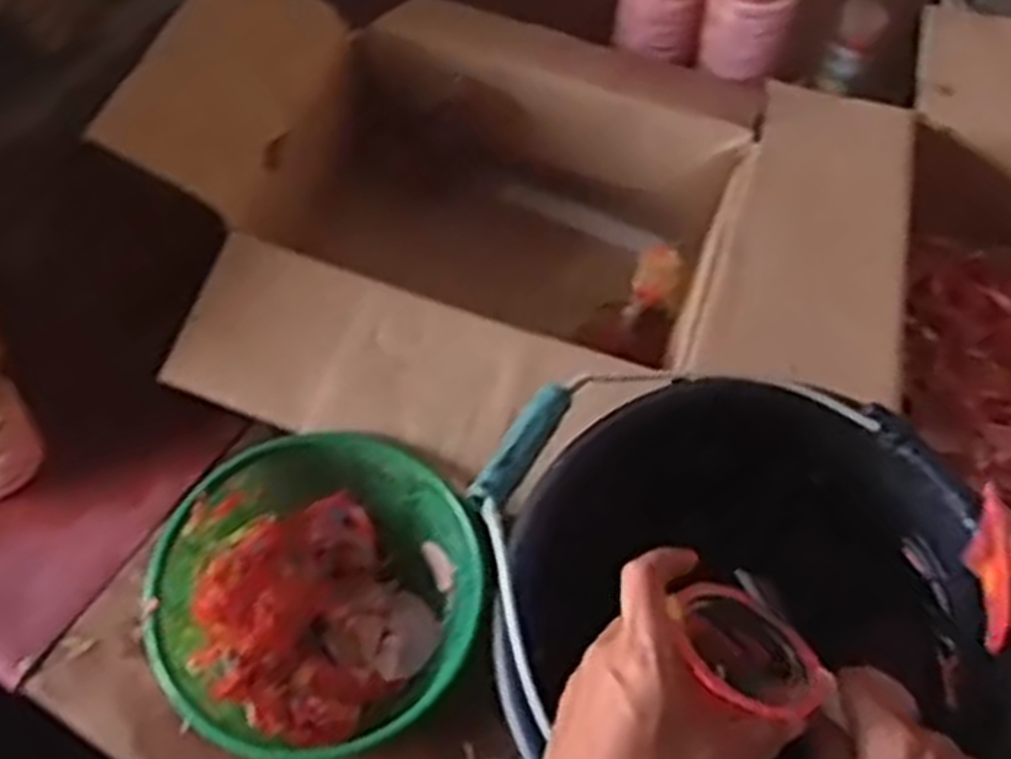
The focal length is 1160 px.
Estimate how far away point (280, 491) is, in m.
0.710
